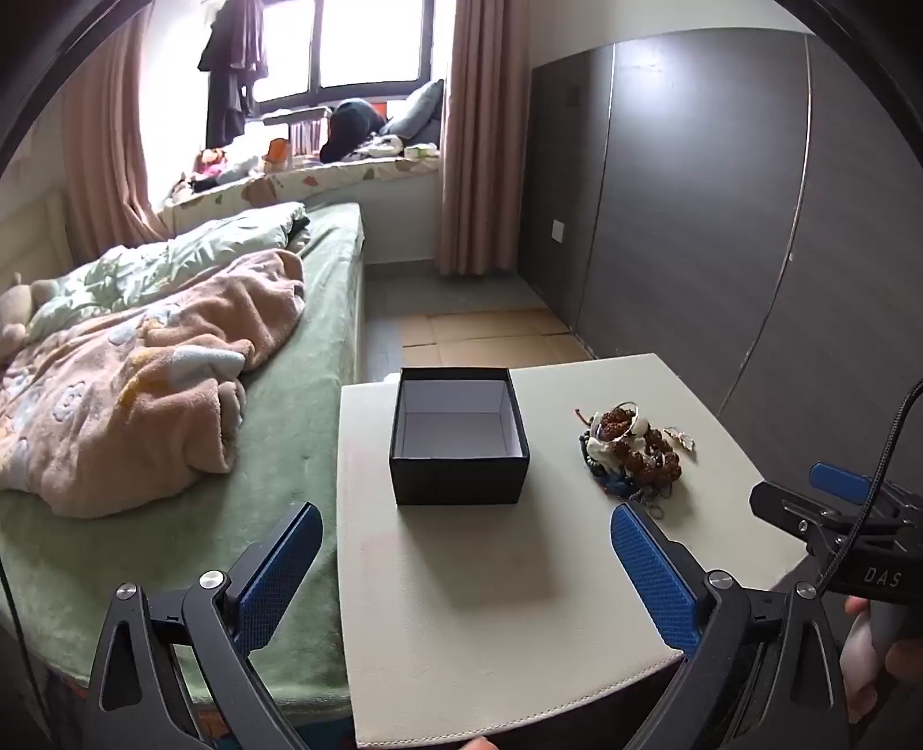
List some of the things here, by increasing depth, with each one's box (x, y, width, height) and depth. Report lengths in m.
- black open box: [389, 367, 141, 138], 0.344 m
- gray pillow: [379, 79, 65, 61], 1.377 m
- plush toy: [194, 148, 33, 29], 1.507 m

